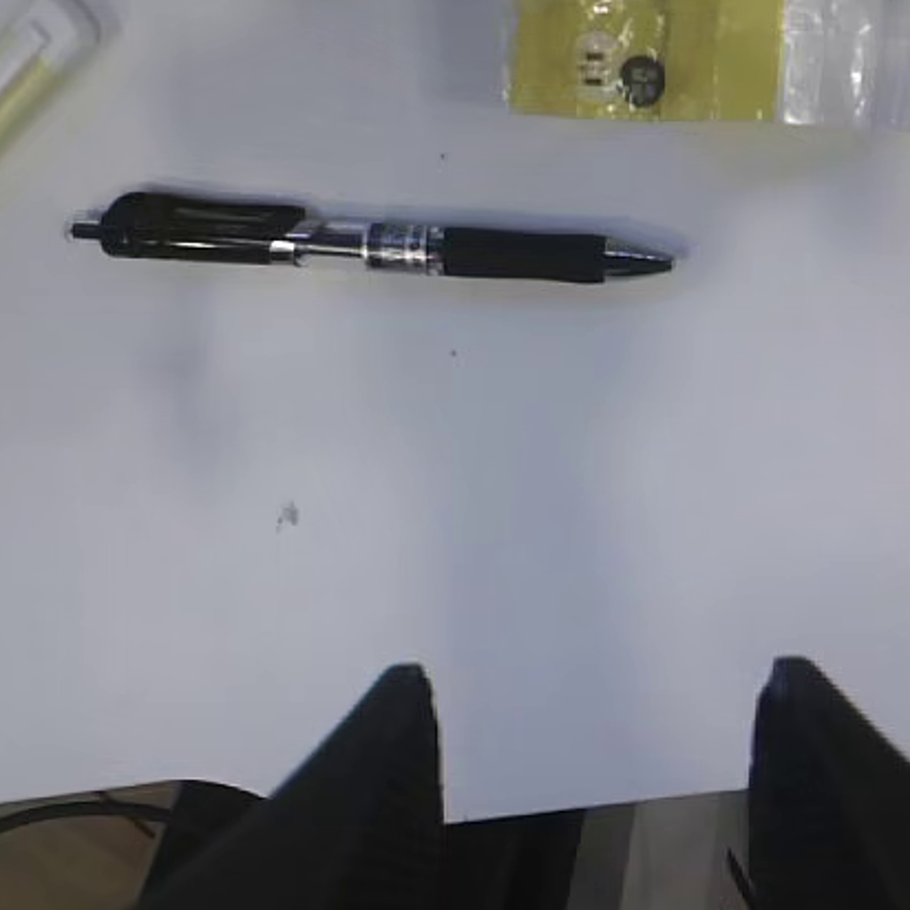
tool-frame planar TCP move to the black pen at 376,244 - left by 4.7 centimeters and up by 1.5 centimeters
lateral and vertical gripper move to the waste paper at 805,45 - right by 4.8 centimeters and up by 5.9 centimeters
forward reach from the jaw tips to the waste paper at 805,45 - 14.2 centimeters
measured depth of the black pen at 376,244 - 25.6 centimeters
